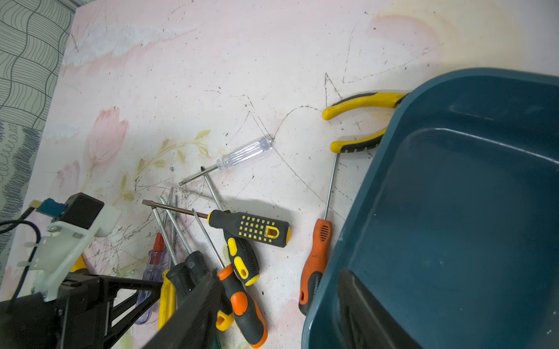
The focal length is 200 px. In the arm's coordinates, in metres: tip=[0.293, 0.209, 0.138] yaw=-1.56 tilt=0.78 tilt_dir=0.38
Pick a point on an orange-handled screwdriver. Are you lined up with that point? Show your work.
Orange-handled screwdriver: pixel (317, 256)
Spot straight below the gripper: (314, 254)
Offset right in the image: about 0.003 m
Offset up in the image: about -0.001 m
Image right, in the arm's axes = (cos(yaw), sin(yaw)) = (cos(-1.56), sin(-1.56)) = (0.011, -1.000)
Image up, in the arm's axes = (-sin(yaw), cos(yaw)) = (1.000, 0.011)
Move = offset right * image right + offset up * image up = 0.003 * (0.011, -1.000) + (-0.001) * (1.000, 0.011) = (-0.001, -0.003) m
Goal = tip + move = (0.293, 0.209) + (-0.001, -0.003) = (0.292, 0.206) m
Distance to move = sqrt((-0.001)^2 + (-0.003)^2) = 0.003 m
Lined up (within 0.02 m)? 0.003 < 0.02, so yes
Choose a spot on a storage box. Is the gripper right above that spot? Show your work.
Storage box: pixel (468, 226)
Spot straight below the gripper: (314, 254)
Offset right in the image: about 0.132 m
Offset up in the image: about 0.027 m
Image right, in the arm's axes = (cos(yaw), sin(yaw)) = (cos(-1.56), sin(-1.56)) = (0.011, -1.000)
Image up, in the arm's axes = (-sin(yaw), cos(yaw)) = (1.000, 0.011)
Move = offset right * image right + offset up * image up = 0.132 * (0.011, -1.000) + 0.027 * (1.000, 0.011) = (0.028, -0.132) m
Goal = tip + move = (0.293, 0.209) + (0.028, -0.132) = (0.321, 0.077) m
Distance to move = sqrt(0.028^2 + (-0.132)^2) = 0.135 m
Lined up (within 0.02 m)? 0.135 >= 0.02, so no
